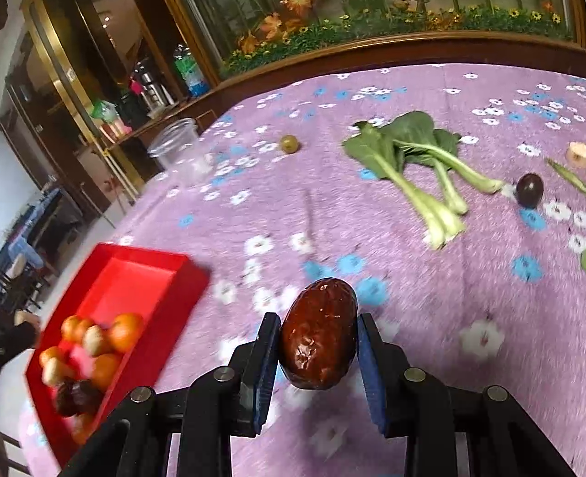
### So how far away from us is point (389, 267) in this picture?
About 17.5 centimetres

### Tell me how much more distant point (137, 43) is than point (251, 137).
About 94.3 centimetres

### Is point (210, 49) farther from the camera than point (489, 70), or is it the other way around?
Point (210, 49)

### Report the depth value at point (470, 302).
About 13.6 centimetres

